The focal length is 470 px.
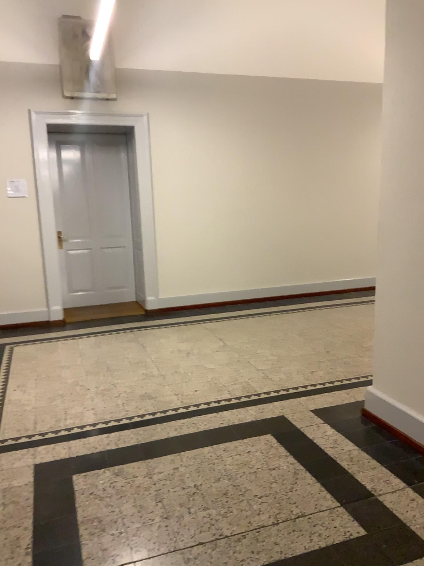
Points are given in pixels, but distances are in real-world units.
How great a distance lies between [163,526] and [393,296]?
1.84 metres

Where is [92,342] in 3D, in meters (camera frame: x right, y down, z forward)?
(-1.23, 0.68, 4.89)

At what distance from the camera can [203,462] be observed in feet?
8.72

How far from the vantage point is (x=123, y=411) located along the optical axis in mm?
3332

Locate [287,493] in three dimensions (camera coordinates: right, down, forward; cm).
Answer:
(38, 108, 237)

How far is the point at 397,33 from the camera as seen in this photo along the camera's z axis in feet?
8.95

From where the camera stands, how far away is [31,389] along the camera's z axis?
376cm

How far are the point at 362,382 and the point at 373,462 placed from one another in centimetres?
120

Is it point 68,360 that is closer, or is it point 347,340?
point 68,360

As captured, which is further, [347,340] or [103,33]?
[347,340]

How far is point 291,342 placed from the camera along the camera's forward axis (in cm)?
475

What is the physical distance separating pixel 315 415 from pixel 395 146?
5.90 feet

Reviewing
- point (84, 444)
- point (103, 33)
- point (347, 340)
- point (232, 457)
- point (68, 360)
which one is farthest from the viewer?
point (347, 340)

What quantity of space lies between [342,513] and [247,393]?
4.64 ft

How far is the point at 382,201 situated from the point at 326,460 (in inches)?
61.7

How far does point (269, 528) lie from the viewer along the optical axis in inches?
83.7

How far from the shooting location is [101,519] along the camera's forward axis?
2.19 meters

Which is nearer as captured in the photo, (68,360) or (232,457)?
(232,457)

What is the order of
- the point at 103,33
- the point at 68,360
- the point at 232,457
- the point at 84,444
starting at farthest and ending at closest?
the point at 68,360 > the point at 103,33 > the point at 84,444 > the point at 232,457

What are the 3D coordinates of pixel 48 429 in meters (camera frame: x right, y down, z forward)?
(-1.07, 1.00, 3.09)

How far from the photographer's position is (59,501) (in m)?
2.33

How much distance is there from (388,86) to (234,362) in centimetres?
253

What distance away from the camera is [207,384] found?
12.3 ft
